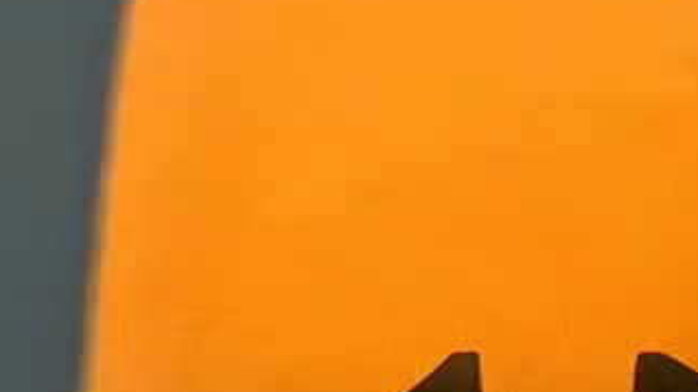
larger camera distance the spot at pixel (432, 33) or the spot at pixel (655, 312)	the spot at pixel (432, 33)
range to the spot at pixel (690, 241)	5.7 inches
sensor-to-spot at pixel (117, 277) distance	6.4 inches
